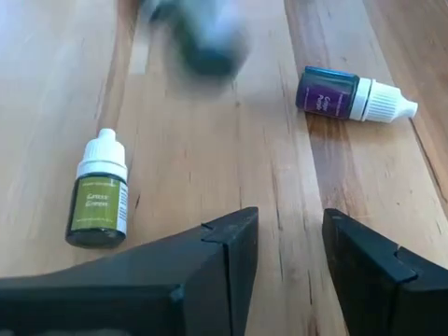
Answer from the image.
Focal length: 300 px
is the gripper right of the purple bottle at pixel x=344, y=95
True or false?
false
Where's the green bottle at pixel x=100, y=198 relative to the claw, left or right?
left
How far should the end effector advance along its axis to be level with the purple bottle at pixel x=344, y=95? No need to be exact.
0.03 m
